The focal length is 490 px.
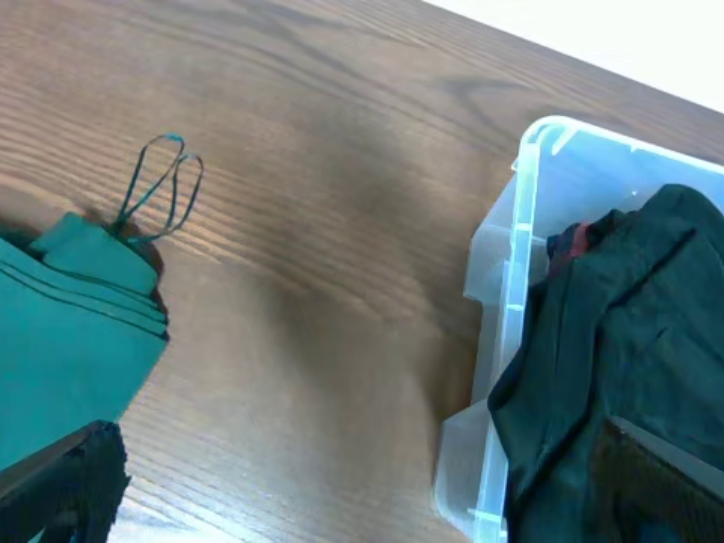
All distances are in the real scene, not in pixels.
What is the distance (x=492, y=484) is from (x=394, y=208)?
0.826 ft

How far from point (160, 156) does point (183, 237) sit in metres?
0.078

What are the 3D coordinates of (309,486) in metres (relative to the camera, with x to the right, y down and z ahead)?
(-0.037, 0.152, 0.343)

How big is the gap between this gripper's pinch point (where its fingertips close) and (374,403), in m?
0.283

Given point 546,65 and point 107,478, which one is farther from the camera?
point 546,65

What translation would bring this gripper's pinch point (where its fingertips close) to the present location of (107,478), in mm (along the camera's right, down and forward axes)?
(-44, 6, -4)

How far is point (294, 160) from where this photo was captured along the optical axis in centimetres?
42.9

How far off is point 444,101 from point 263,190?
20.3cm

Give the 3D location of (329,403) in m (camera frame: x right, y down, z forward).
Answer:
(-0.024, 0.098, 0.364)

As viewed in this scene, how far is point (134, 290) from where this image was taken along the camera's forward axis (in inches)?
14.07

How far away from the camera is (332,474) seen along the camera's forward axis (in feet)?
1.142

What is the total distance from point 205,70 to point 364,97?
0.149m

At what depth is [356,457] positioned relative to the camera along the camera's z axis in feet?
1.165

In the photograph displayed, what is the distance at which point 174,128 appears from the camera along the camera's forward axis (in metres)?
0.419

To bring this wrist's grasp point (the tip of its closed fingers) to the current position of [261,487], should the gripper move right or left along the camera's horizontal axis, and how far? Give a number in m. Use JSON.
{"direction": "left", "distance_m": 0.066}

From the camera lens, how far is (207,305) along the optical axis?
0.373 metres

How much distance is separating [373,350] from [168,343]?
155mm

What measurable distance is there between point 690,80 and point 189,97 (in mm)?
512

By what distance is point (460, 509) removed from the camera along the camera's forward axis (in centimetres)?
31.3

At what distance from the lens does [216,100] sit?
0.437m

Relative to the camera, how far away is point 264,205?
410mm

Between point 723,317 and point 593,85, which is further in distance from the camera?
point 593,85

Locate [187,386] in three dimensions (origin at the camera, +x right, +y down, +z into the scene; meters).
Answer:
(-0.126, 0.084, 0.350)

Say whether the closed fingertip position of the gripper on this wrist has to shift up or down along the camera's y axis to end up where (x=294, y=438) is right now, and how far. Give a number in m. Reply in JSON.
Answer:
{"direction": "down", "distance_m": 0.086}

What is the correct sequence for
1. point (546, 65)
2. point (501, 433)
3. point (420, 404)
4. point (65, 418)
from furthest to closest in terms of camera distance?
point (546, 65) > point (420, 404) > point (65, 418) > point (501, 433)

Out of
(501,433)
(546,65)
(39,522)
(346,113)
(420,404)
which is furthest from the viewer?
(546,65)

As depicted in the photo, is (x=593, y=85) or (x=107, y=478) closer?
(x=107, y=478)
